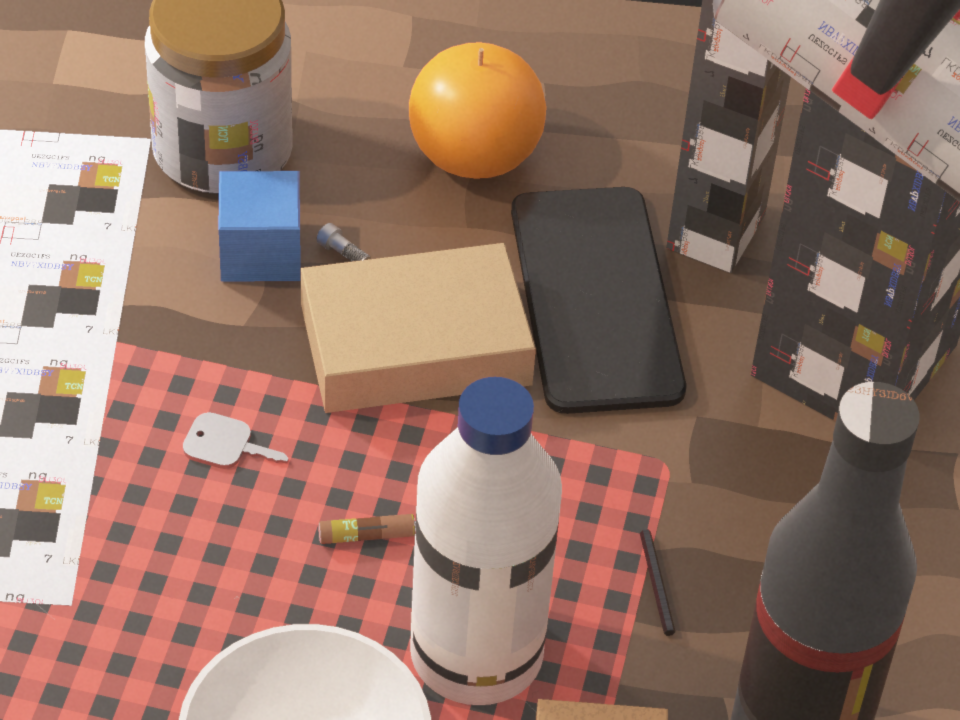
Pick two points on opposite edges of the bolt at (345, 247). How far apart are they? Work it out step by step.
True span ≈ 2.7 cm
Endpoints: (320, 229), (362, 259)
Span in pixels = √((362 − 320)² + (259 − 229)²) = 52 px
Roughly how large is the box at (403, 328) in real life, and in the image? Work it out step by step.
True span ≈ 10.5 cm
Endpoints: (309, 341), (524, 312)
Span in pixels = √((524 − 309)² + (341 − 312)²) = 217 px
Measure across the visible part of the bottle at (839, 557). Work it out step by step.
True span ≈ 5.9 cm
Endpoints: (769, 542), (915, 575)
Span in pixels = √((915 − 769)² + (575 − 542)²) = 150 px
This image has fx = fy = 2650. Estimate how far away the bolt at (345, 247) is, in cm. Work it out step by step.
Depth = focal length × true span / span in pixels = 2650 × 2.7 / 52 = 137.6 cm
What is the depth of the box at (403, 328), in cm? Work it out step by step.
Depth = focal length × true span / span in pixels = 2650 × 10.5 / 217 = 128.2 cm
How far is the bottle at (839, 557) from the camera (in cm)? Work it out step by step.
Depth = focal length × true span / span in pixels = 2650 × 5.9 / 150 = 104.2 cm
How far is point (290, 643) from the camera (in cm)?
116.7
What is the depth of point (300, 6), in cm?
146.2
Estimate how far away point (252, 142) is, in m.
1.338
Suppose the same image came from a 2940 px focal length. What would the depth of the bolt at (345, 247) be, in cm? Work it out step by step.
Depth = focal length × true span / span in pixels = 2940 × 2.7 / 52 = 152.7 cm
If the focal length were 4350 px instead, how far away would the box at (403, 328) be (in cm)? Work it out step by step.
Depth = focal length × true span / span in pixels = 4350 × 10.5 / 217 = 210.5 cm
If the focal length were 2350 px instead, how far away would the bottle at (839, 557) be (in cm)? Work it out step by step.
Depth = focal length × true span / span in pixels = 2350 × 5.9 / 150 = 92.4 cm
